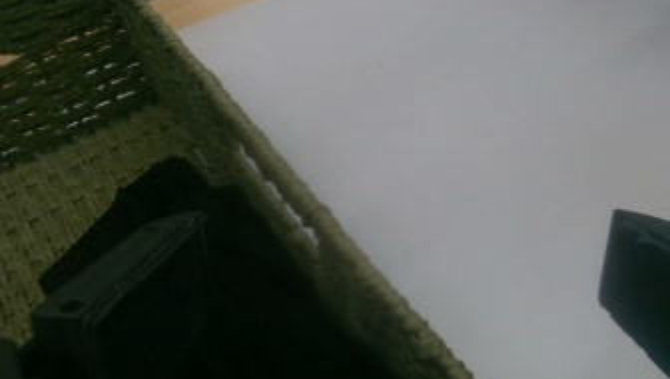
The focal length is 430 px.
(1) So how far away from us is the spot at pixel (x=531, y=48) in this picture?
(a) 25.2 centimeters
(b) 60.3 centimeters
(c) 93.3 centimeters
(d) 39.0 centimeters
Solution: d
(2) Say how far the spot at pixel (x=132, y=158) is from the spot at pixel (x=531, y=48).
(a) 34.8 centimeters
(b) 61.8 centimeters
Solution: a
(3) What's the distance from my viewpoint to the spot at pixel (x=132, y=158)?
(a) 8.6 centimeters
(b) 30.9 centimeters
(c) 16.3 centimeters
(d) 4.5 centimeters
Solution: b
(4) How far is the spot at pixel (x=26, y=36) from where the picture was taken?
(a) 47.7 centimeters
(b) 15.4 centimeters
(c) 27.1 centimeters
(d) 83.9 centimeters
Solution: c
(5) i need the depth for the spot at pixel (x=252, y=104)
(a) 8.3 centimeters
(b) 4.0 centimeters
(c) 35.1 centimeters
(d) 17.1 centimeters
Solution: c
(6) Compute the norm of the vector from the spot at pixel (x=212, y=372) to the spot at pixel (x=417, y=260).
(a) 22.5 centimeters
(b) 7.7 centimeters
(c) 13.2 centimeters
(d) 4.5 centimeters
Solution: c
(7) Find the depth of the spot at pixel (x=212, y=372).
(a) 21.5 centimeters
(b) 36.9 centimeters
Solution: a
